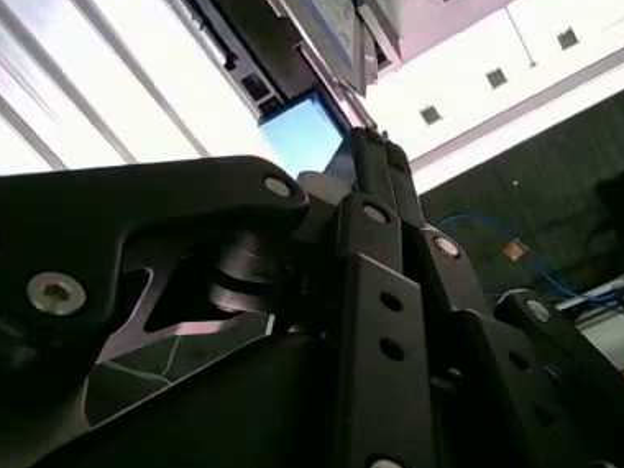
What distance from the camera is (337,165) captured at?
0.153 meters

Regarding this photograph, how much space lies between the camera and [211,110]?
0.360 m

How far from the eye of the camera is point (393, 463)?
0.226 ft

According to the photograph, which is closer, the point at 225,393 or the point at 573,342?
the point at 225,393

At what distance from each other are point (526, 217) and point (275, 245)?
1308 mm

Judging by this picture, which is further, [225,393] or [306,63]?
[306,63]

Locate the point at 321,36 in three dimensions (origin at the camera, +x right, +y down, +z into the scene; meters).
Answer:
(0.003, -0.061, 0.199)

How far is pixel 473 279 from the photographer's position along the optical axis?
118mm

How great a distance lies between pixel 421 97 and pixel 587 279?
1.205 metres

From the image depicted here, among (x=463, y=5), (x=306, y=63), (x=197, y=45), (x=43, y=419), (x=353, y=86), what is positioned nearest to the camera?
(x=43, y=419)

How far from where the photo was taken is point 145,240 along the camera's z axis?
94mm

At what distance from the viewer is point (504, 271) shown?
1417 mm

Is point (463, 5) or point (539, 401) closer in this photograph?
point (539, 401)

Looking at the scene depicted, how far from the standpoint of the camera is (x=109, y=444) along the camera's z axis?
6.5 centimetres

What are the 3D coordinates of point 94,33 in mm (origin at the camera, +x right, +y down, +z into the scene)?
(-114, -105, 338)

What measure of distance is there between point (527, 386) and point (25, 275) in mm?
65

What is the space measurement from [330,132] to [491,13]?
171mm

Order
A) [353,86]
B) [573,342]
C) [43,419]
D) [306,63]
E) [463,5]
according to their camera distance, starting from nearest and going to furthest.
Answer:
[43,419]
[573,342]
[306,63]
[353,86]
[463,5]

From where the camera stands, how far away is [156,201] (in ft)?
0.319

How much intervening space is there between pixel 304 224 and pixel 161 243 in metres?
0.030

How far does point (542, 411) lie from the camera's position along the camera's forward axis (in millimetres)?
85

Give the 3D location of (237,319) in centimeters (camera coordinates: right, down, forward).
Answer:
(-1.4, 1.6, 12.0)

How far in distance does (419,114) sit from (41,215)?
0.292 m
